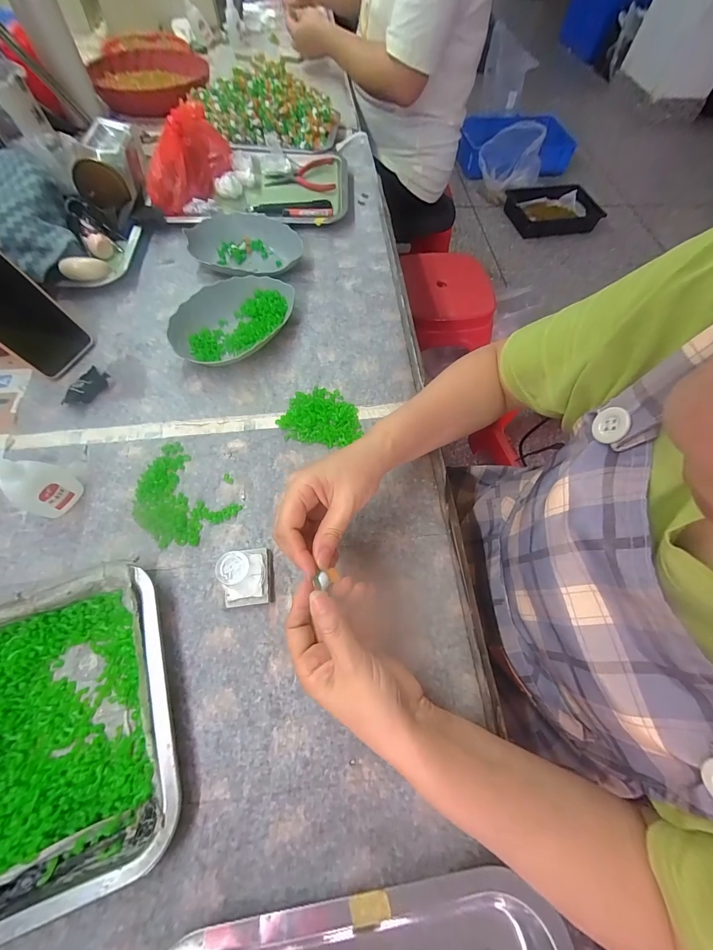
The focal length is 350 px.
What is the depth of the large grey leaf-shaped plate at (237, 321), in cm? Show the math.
Opposite edges: (168, 340), (294, 294)
True span across the line of sight: about 17.3 cm
Apparent span = sqrt((294 - 168)^2 + (340 - 294)^2) = 134 px
Depth = focal length * true span / apparent span = 350 * 17.3 / 134 = 45.2 cm
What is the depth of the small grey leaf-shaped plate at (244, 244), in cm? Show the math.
Opposite edges: (187, 242), (303, 244)
True span across the line of sight: about 17.2 cm
Apparent span = sqrt((303 - 187)^2 + (244 - 242)^2) = 116 px
Depth = focal length * true span / apparent span = 350 * 17.2 / 116 = 51.9 cm
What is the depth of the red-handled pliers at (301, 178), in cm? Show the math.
Opposite edges: (265, 184), (336, 184)
True span across the line of sight: about 12.4 cm
Apparent span = 336 - 265 = 71 px
Depth = focal length * true span / apparent span = 350 * 12.4 / 71 = 61.1 cm
